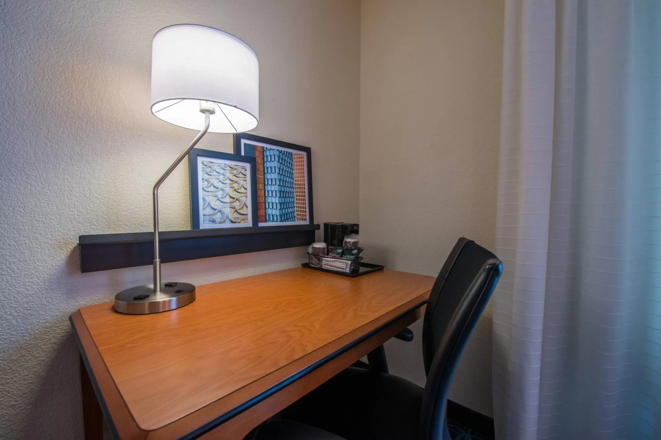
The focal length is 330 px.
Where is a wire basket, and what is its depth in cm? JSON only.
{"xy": [335, 263], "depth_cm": 116.7}
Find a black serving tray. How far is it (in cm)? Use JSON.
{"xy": [361, 272], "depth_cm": 115.3}
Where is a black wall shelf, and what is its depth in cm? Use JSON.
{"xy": [187, 244], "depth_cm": 95.1}
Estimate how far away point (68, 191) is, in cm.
79.5
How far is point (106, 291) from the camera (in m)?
0.846
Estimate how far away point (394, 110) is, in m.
1.375
